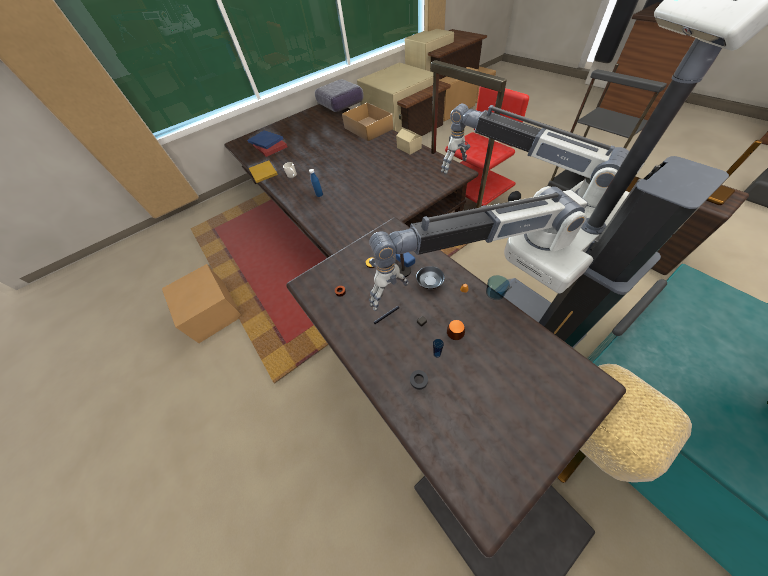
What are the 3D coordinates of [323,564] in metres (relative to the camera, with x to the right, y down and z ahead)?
(-0.290, 1.324, 1.369)

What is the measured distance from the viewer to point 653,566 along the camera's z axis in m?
1.252

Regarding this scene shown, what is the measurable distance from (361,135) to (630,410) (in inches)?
111.14

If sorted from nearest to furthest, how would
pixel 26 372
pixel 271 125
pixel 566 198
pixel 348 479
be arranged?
1. pixel 566 198
2. pixel 348 479
3. pixel 26 372
4. pixel 271 125

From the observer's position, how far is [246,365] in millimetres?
2025

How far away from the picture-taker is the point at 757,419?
1070 millimetres

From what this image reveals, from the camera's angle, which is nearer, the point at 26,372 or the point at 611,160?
the point at 611,160

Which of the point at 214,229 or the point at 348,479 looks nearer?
the point at 348,479

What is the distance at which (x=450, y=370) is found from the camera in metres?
1.049

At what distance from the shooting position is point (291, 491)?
1556 millimetres

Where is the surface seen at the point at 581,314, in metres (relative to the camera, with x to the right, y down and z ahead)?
(0.839, 0.113, 1.215)

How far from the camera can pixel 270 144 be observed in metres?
2.800

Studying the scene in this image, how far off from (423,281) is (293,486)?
4.380ft

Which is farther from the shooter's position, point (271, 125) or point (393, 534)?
point (271, 125)

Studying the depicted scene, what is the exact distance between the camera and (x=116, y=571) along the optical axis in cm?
143.5

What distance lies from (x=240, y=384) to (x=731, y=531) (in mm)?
2461

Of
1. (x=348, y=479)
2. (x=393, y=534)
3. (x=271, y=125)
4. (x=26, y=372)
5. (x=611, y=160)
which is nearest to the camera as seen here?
(x=611, y=160)

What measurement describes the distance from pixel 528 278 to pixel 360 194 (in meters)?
1.462

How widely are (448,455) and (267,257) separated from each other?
2.274m

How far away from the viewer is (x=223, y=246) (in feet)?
9.078

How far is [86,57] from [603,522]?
4354 mm

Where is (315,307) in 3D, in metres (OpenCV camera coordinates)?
(-0.306, 0.087, 1.278)

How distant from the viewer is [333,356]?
1995mm
